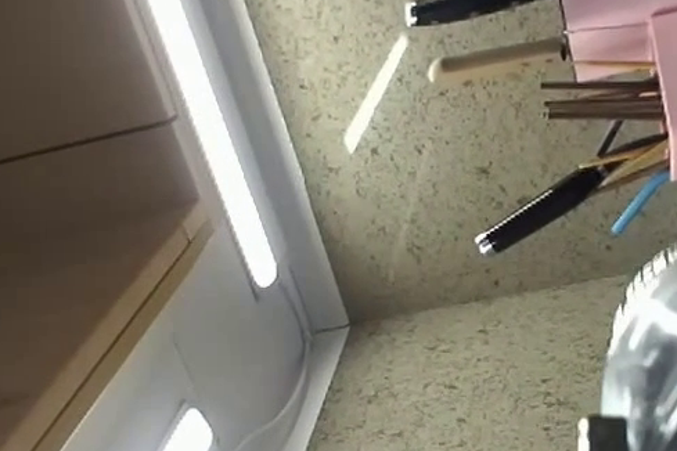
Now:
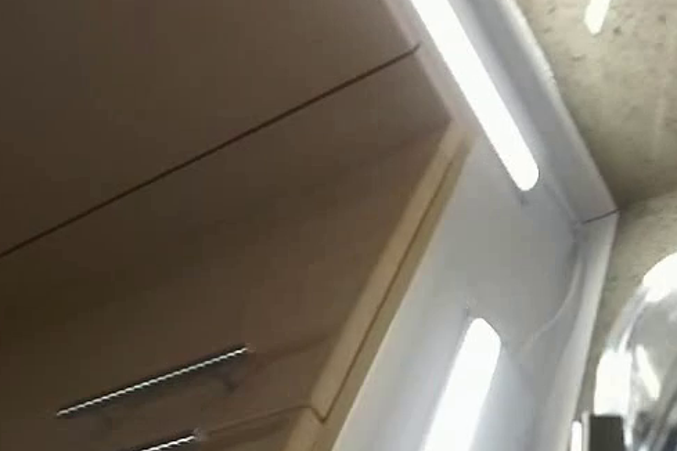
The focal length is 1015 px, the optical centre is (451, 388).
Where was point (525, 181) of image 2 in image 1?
[262, 278]
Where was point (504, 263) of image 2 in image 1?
[230, 356]
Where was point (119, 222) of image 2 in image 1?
out of view
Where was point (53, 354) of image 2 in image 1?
out of view
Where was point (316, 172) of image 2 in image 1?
[37, 225]
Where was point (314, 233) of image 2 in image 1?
[25, 287]
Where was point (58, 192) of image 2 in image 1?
out of view
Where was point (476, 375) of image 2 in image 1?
out of view
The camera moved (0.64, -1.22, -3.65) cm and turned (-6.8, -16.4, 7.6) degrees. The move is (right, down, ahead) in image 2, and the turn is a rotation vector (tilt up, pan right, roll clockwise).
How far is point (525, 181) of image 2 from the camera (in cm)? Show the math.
In image 1: (262, 278)
Lens distortion: small
With the camera's turn undone = (262, 278) rotated by (6.8, 16.4, -7.6) degrees = (533, 163)
Disparity in y = 163 - 181 = -18 px
Pixels from centre = 163 - 388 = -225 px
Depth = (focal length × move down - pixels from centre × move ahead) / disparity = (1015 × (-1.22) - (-225) × (-3.65)) / (-18) = (-1238.3 - 821.25) / (-18) = -2059.55 / (-18) = 114.4 cm
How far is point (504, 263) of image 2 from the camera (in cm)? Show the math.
In image 1: (230, 356)
Lens distortion: small
With the camera's turn undone = (230, 356) rotated by (6.8, 16.4, -7.6) degrees = (513, 246)
Disparity in y = 246 - 263 = -17 px
Pixels from centre = 246 - 388 = -142 px
Depth = (focal length × move down - pixels from centre × move ahead) / disparity = (1015 × (-1.22) - (-142) × (-3.65)) / (-17) = (-1238.3 - 518.3) / (-17) = -1756.6 / (-17) = 103.3 cm
